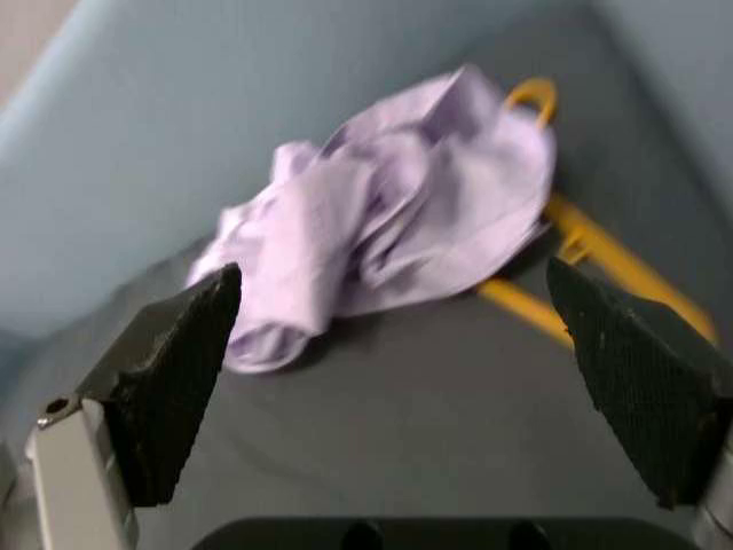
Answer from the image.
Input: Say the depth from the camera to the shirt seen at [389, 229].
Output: 38.8 cm
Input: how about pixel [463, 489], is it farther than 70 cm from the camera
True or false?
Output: false
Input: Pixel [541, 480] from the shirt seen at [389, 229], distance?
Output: 21.7 cm
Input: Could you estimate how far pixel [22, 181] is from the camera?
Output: 84.0 cm
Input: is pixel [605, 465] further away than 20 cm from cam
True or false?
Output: true
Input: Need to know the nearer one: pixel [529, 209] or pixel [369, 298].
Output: pixel [529, 209]
